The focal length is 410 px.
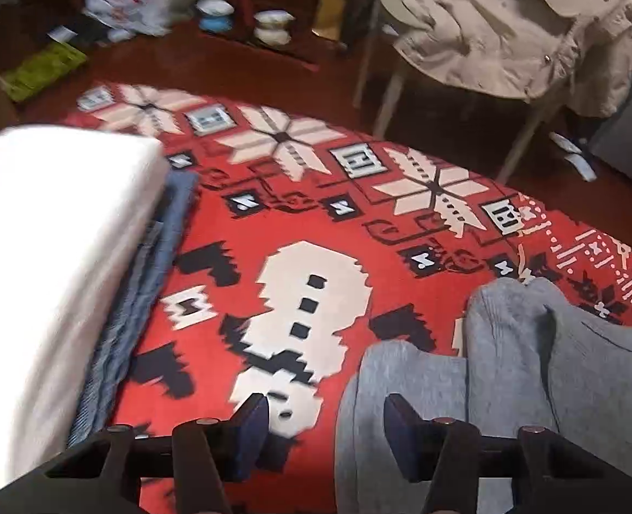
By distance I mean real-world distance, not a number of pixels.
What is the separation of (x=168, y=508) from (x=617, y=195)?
158.1 cm

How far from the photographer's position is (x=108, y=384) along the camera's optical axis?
190mm

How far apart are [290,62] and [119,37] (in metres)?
0.729

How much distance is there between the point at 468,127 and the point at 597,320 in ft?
3.619

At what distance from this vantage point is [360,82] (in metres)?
1.106

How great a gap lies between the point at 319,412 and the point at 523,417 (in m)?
0.133

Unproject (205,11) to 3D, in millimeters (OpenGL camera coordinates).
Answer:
(-426, 959, -1318)

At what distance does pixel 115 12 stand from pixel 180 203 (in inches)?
67.03

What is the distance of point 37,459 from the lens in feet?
0.440

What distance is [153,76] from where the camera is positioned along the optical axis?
1195 mm

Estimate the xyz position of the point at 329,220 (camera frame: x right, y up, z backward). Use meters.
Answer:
(0.010, 0.026, -0.287)

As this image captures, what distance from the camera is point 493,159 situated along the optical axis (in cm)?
114.8

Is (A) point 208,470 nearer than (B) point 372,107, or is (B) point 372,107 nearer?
(A) point 208,470

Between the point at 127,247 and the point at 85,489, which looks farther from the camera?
the point at 127,247

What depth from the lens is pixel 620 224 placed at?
108.7 cm

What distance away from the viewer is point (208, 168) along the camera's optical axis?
301 mm

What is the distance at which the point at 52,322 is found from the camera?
0.155 metres

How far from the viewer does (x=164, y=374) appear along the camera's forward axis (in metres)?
0.215

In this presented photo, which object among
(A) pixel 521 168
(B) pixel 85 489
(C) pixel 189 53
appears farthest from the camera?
(C) pixel 189 53

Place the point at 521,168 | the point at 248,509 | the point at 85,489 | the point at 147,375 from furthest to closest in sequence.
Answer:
the point at 521,168 → the point at 147,375 → the point at 248,509 → the point at 85,489

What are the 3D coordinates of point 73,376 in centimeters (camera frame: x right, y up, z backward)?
(-11.9, -5.4, -16.6)

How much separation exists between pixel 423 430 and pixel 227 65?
1.390 meters

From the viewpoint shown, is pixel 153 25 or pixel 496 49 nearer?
pixel 496 49
